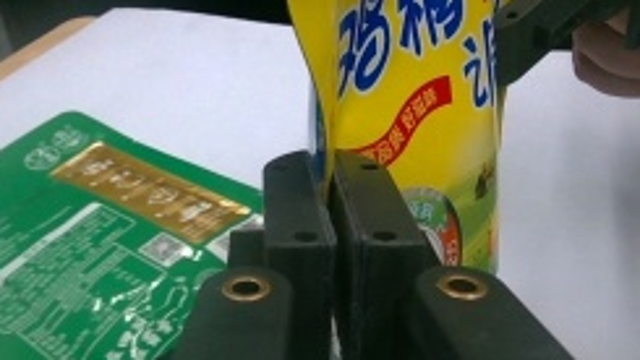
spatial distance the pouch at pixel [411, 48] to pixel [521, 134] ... 29.9 centimetres
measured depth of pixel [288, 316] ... 7.2 centimetres
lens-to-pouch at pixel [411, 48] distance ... 12.0 centimetres
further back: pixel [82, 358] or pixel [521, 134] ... Pixel [521, 134]
